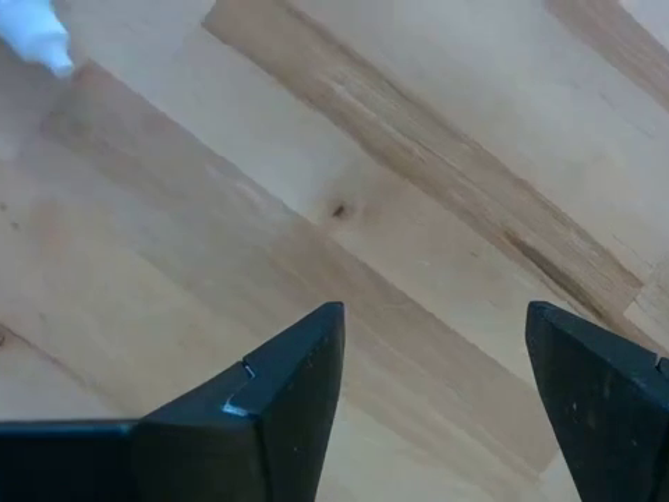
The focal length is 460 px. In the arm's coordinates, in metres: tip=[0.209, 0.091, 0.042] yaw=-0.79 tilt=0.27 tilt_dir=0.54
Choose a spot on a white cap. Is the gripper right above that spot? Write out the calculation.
White cap: pixel (22, 21)
Where the gripper would land: (422, 286)
Error right in the image: about -0.118 m
Error up in the image: about 0.081 m
Image right, in the arm's axes = (cos(yaw), sin(yaw)) = (cos(-0.79), sin(-0.79)) = (0.704, -0.710)
Image up, in the arm's axes = (-sin(yaw), cos(yaw)) = (0.710, 0.704)
Move = error right * image right + error up * image up = -0.118 * (0.704, -0.710) + 0.081 * (0.710, 0.704) = (-0.026, 0.141) m
New position = tip + move = (0.209, 0.091) + (-0.026, 0.141) = (0.183, 0.232) m
Length of the move = sqrt((-0.026)^2 + 0.141^2) = 0.143 m
Lined up (within 0.02 m)? 0.143 >= 0.02, so no
